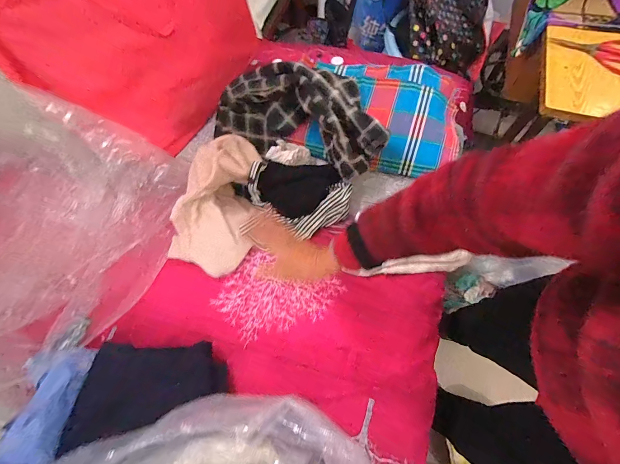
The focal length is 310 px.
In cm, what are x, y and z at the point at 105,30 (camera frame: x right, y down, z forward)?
(-48.1, -47.4, 72.2)

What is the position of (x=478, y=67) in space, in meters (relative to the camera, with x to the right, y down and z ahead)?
(0.648, -0.632, 1.185)

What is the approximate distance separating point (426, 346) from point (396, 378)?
0.343ft

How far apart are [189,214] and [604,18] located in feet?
3.55

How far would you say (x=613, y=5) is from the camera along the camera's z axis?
0.70 metres

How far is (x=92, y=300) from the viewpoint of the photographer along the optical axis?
680 millimetres

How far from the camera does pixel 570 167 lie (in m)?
0.21

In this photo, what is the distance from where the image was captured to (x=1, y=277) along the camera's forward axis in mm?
606

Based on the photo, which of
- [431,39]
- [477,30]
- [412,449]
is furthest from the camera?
[477,30]

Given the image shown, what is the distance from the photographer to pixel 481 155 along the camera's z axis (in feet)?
1.04

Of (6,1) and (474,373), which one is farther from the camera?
(474,373)

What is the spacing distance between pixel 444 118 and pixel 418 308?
0.48 meters

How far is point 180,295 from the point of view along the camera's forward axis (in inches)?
28.44

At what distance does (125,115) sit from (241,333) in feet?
2.13

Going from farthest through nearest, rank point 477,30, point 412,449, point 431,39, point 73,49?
1. point 477,30
2. point 431,39
3. point 73,49
4. point 412,449

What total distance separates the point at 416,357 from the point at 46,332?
30.55 inches

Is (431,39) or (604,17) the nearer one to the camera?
(604,17)

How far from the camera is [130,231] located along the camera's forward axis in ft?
2.45

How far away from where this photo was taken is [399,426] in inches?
24.71

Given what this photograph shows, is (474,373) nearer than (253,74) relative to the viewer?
No

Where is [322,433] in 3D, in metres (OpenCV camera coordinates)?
(0.018, 0.279, 0.426)

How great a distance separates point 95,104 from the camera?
776mm

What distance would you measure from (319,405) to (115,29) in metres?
0.97
